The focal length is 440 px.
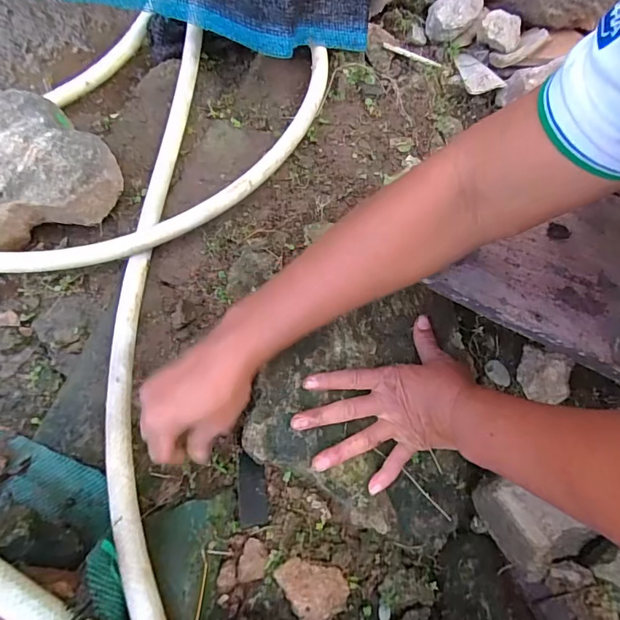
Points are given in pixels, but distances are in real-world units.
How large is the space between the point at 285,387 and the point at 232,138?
305mm

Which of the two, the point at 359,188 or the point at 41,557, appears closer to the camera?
the point at 41,557

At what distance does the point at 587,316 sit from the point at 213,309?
1.163 ft

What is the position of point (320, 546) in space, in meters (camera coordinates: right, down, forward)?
(0.011, 0.190, 0.388)

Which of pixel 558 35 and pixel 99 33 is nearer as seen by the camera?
pixel 558 35

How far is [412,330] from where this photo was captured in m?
0.43

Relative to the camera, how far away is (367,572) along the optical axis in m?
0.40

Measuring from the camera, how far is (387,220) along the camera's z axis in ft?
0.97

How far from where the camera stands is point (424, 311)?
43.5cm

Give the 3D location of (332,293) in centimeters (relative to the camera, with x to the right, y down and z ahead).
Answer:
(1.8, -1.4, 31.8)

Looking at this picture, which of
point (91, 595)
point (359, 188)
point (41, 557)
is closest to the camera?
point (91, 595)

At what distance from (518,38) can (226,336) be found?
0.50m

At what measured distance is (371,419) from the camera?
0.40 meters

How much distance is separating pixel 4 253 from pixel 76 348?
0.11 metres

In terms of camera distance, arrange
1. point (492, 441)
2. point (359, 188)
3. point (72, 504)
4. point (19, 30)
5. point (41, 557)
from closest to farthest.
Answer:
point (492, 441), point (41, 557), point (72, 504), point (359, 188), point (19, 30)

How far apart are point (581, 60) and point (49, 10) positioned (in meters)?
0.67

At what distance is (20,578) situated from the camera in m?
0.31

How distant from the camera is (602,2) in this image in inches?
17.91

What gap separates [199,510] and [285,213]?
28.6cm

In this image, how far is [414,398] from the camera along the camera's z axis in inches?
14.49

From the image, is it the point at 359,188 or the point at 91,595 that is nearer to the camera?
the point at 91,595

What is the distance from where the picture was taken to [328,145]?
0.50 m

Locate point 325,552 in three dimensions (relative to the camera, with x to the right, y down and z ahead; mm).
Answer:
(15, 194, 385)
